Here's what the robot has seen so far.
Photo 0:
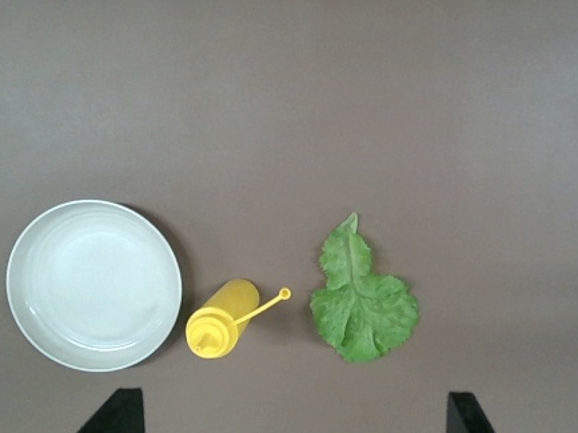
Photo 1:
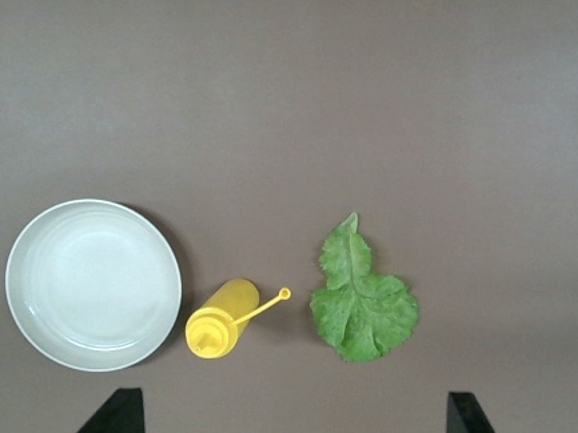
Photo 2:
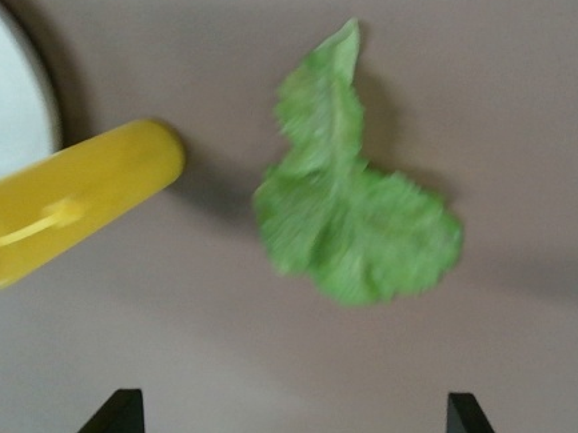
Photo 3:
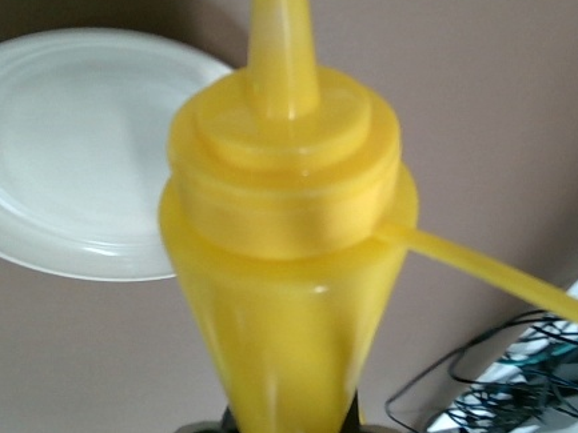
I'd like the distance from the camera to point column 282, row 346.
Point column 282, row 346 has a depth from the camera of 3.3 in.
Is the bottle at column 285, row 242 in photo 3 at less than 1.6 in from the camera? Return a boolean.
False
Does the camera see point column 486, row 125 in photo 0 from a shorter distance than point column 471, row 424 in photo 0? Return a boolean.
False
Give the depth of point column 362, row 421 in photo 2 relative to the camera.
Measured from the camera, point column 362, row 421 in photo 2 is 15.7 in away.
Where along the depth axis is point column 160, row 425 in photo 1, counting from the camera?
The depth at point column 160, row 425 in photo 1 is 25.0 in.
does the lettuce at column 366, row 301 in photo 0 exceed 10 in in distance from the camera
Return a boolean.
True
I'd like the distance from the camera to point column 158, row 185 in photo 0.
Along the camera's viewing axis, point column 158, row 185 in photo 0 is 24.0 in out.
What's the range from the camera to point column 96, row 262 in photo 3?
Measured from the camera, point column 96, row 262 in photo 3 is 14.5 in away.
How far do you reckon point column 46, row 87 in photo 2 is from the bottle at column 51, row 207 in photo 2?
The vector from point column 46, row 87 in photo 2 to the bottle at column 51, row 207 in photo 2 has a length of 4.9 in.
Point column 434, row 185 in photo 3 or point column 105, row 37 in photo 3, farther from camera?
Comparing point column 105, row 37 in photo 3 and point column 434, row 185 in photo 3, the more distant object is point column 434, row 185 in photo 3.
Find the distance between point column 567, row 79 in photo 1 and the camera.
The picture puts point column 567, row 79 in photo 1 at a depth of 21.9 in.
